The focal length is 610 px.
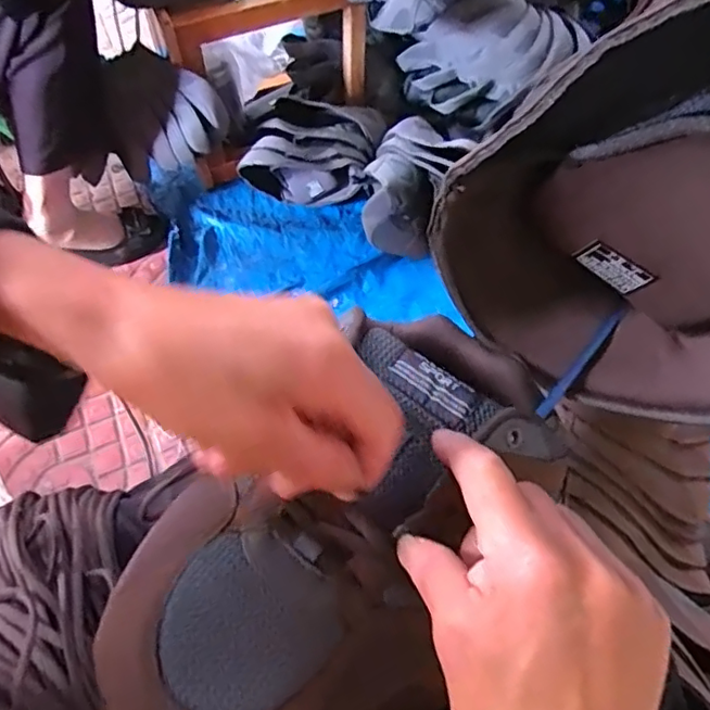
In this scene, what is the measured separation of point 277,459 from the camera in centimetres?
21.4

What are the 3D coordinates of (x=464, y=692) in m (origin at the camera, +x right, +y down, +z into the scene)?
(0.033, 0.100, 0.193)

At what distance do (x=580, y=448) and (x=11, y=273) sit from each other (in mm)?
355

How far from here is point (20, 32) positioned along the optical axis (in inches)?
27.01

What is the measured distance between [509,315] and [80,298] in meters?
0.197

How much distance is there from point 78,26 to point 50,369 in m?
0.769

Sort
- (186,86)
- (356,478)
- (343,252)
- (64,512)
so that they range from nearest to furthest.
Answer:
(356,478) → (64,512) → (186,86) → (343,252)

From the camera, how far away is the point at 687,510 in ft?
1.510

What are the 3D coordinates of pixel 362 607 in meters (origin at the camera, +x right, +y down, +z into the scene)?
(0.003, 0.100, 0.255)

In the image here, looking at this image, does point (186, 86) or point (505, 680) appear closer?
point (505, 680)

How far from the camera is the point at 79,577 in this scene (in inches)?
14.42

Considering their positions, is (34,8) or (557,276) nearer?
(557,276)

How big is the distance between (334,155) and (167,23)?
0.980 ft

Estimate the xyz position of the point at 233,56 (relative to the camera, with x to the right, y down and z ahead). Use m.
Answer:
(-0.199, -0.492, 0.971)

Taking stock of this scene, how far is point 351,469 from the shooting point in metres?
0.227

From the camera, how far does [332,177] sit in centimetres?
100.3

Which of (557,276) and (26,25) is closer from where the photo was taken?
(557,276)

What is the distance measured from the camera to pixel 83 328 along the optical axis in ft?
0.626

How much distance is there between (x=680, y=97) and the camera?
0.595 ft

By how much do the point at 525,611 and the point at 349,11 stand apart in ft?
3.140

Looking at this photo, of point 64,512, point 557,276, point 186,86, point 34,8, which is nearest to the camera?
point 557,276

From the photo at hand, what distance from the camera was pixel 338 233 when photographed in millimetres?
1025

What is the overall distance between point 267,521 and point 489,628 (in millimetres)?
104
